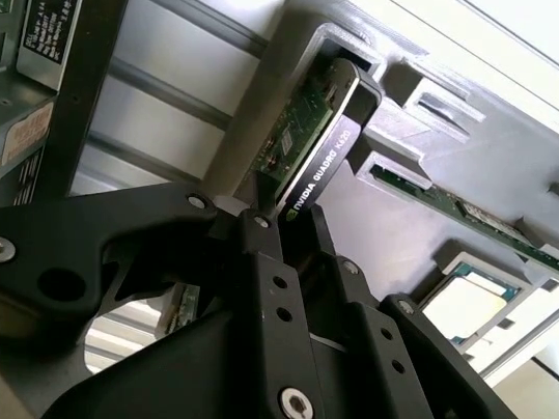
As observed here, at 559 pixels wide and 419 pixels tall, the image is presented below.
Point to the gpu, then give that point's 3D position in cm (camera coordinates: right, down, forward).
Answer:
(313, 144), at (1.1, -2.1, 13.4)

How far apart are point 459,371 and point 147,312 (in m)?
0.222

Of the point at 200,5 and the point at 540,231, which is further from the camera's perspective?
the point at 540,231

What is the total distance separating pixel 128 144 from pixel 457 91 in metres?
0.161

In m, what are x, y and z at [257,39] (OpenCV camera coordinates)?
(-0.010, -0.077, 0.189)

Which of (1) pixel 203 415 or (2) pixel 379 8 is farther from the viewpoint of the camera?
(2) pixel 379 8

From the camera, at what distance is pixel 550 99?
0.208 m

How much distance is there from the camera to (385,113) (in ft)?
0.662

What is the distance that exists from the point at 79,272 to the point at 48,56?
0.140 m

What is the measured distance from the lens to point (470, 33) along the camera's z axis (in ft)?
0.627

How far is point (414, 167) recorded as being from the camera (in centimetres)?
20.0

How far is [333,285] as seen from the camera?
0.113m

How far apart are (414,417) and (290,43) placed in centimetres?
16.0

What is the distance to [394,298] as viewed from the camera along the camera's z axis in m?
0.115

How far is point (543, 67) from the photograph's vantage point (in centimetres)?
20.1

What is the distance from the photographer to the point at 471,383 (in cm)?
9.2

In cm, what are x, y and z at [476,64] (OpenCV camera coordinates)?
(9.3, -6.8, 19.8)

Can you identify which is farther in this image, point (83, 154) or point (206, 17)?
point (83, 154)
